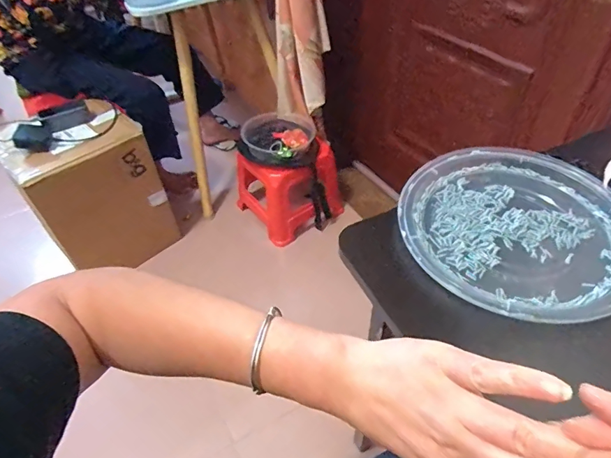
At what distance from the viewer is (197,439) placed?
109.0 cm

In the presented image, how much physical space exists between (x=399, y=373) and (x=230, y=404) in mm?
993

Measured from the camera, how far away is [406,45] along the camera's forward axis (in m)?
1.44

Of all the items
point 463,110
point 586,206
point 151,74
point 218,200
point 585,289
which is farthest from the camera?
point 151,74

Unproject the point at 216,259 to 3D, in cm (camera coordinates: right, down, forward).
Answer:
(-31.9, 10.8, 149.8)

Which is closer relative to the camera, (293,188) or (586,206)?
(586,206)

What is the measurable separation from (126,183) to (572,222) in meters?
1.23

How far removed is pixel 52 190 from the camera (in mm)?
1290

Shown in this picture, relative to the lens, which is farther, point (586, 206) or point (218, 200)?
point (218, 200)

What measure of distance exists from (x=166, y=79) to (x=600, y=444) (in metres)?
2.07

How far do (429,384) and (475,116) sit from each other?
4.063 feet

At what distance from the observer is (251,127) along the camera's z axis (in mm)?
1503

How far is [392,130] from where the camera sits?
161.5 centimetres

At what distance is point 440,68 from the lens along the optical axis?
136.3 centimetres

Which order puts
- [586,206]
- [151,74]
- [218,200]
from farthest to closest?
[151,74] > [218,200] > [586,206]

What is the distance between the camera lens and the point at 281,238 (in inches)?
58.37

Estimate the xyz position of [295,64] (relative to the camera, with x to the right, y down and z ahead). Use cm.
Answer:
(-3.6, -56.2, 144.0)

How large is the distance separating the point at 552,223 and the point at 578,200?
5.3 centimetres

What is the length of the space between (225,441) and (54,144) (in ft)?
3.29

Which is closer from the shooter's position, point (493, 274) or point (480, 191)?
point (493, 274)

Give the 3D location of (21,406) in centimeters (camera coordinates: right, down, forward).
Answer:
(-16.1, 10.0, 23.6)

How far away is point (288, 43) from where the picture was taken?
4.705 feet

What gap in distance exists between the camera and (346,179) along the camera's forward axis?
5.742ft
